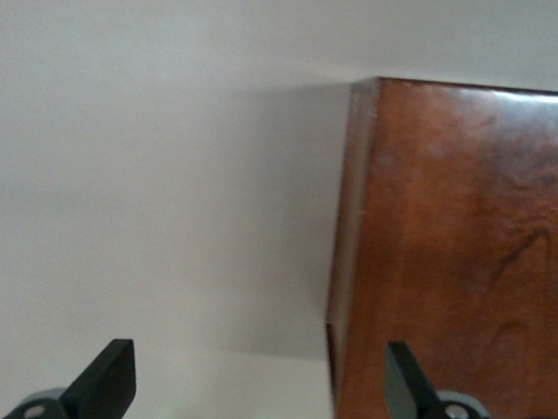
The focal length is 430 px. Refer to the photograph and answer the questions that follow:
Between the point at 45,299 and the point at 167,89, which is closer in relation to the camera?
the point at 167,89

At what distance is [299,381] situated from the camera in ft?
2.17

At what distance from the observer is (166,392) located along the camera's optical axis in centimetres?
68.3

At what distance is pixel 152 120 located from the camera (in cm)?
57.1

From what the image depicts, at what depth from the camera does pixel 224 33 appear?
0.54 metres

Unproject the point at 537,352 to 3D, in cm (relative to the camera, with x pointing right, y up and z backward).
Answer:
(24.1, -13.3, -39.0)

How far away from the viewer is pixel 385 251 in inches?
14.75

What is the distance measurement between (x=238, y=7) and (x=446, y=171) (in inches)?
13.40

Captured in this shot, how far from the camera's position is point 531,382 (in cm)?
39.9

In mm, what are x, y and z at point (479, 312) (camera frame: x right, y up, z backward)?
(183, -93, -383)

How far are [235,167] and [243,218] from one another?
0.242 ft

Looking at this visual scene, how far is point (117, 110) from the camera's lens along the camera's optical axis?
0.57 metres

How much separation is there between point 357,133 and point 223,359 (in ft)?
1.36

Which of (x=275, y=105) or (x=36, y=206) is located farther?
(x=36, y=206)

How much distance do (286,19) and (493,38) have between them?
259mm

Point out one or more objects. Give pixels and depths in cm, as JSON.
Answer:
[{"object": "box", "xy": [479, 263], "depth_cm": 37.1}]

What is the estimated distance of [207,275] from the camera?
0.62 metres

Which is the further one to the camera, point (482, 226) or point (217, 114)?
point (217, 114)
